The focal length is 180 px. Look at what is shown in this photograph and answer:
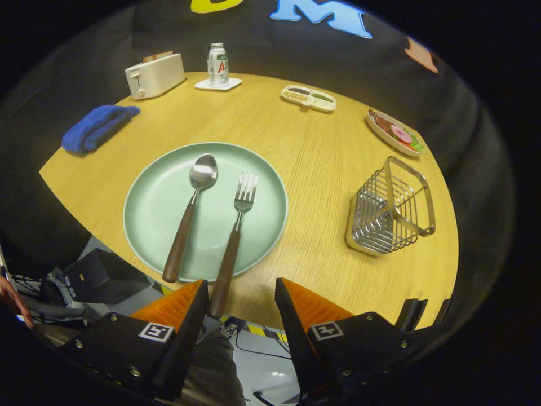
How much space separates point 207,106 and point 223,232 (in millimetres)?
374

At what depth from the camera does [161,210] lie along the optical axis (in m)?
0.209

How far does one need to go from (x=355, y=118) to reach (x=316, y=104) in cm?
11.8

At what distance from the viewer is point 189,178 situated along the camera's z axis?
238mm

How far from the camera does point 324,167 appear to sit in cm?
29.7

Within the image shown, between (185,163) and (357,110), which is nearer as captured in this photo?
(185,163)

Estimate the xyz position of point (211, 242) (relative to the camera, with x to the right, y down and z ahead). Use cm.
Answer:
(-6.7, 5.3, 20.1)

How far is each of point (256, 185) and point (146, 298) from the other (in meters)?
1.016

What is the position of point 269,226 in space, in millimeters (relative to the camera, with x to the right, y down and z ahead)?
(-1, 32, 216)

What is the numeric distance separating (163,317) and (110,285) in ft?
2.513

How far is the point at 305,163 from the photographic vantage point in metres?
0.297

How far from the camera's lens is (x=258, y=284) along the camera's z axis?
0.187 m

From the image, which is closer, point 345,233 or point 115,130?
point 345,233

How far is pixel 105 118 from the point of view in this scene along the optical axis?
24.5 cm

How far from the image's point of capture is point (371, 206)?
197mm

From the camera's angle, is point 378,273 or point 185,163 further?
point 185,163

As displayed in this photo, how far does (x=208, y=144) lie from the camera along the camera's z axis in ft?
0.850

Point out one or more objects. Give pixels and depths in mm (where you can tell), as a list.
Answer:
- small divided tray (308, 97): 439 mm
- pale green plate (155, 208): 208 mm
- fork (234, 237): 193 mm
- spoon (191, 217): 194 mm
- coaster (204, 85): 454 mm
- white toaster (154, 75)
